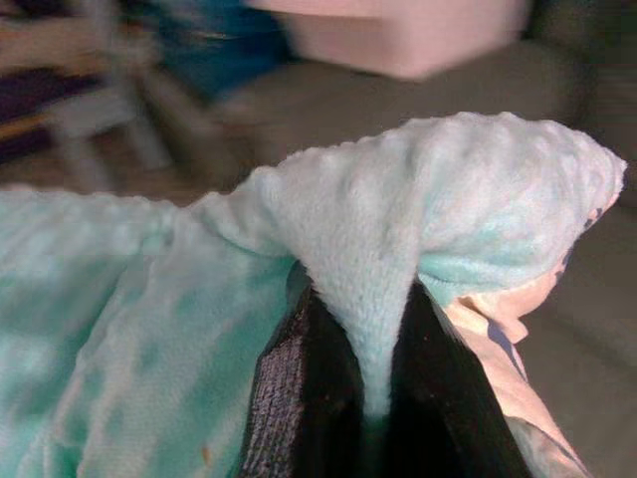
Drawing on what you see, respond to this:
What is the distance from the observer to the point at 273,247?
0.331 feet

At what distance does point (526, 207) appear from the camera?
0.101 metres

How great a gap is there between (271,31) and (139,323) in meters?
0.910

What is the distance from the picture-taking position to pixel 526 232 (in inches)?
4.09

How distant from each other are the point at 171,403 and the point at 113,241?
0.084 metres

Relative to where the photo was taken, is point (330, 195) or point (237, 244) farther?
point (237, 244)

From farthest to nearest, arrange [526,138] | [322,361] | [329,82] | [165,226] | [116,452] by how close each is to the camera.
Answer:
[329,82] > [165,226] > [526,138] > [116,452] > [322,361]

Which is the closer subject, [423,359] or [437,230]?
[423,359]

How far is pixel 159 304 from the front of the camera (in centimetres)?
10.9

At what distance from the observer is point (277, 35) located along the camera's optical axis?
892 millimetres

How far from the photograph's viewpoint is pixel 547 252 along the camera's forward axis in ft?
0.362

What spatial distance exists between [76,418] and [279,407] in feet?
0.211

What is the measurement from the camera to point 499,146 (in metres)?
0.105

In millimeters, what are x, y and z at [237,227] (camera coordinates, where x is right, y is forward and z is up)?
(-22, 112, 3)

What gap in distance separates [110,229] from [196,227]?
1.90 inches

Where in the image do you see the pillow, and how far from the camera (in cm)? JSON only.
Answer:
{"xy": [418, 198], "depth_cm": 8.0}

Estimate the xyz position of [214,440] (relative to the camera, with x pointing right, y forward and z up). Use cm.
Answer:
(-2.2, 8.3, -4.1)

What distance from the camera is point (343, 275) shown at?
0.068 meters
